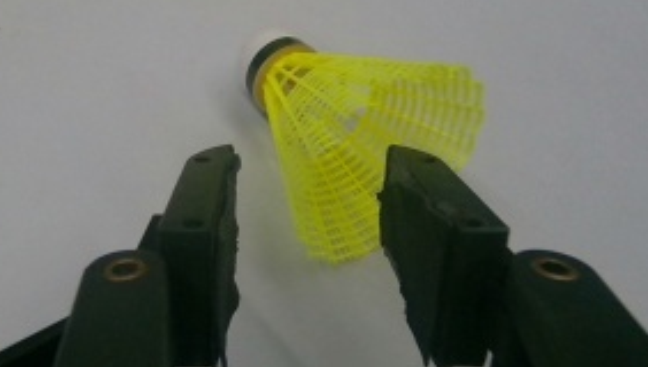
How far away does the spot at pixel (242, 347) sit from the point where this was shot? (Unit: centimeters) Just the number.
13.8
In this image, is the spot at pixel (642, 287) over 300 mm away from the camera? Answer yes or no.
No.
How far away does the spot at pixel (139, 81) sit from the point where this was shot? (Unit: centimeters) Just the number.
17.8
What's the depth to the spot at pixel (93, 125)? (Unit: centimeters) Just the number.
16.5
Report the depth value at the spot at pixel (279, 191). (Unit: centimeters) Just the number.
16.6
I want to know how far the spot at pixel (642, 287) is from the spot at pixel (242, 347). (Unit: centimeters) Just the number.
12.9
